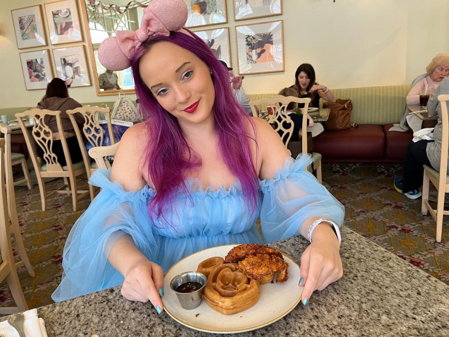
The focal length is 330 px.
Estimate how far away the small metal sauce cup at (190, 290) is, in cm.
68.2
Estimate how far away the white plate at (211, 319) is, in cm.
65.1
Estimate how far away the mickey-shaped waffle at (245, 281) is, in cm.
70.9
